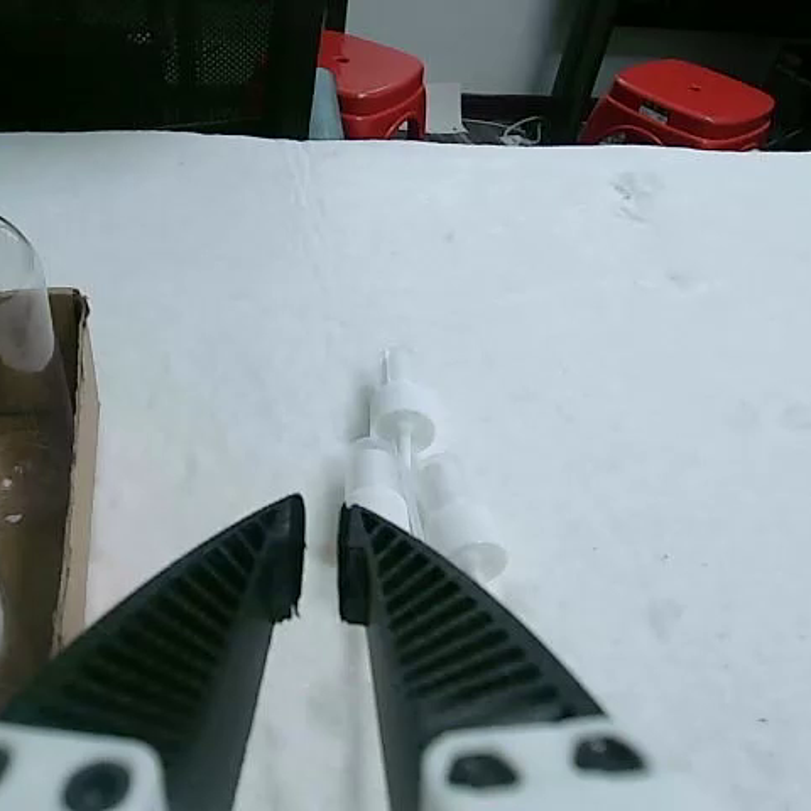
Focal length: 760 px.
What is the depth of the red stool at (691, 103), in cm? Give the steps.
True span: about 34.9 cm
Edge pixels: (601, 99), (773, 108)
Span in pixels = sqrt((773 - 601)^2 + (108 - 99)^2) = 172 px
Distance = focal length * true span / span in pixels = 760 * 34.9 / 172 = 154.2 cm
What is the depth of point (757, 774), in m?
0.215
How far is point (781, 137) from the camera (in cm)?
223.1
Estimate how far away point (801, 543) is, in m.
0.278
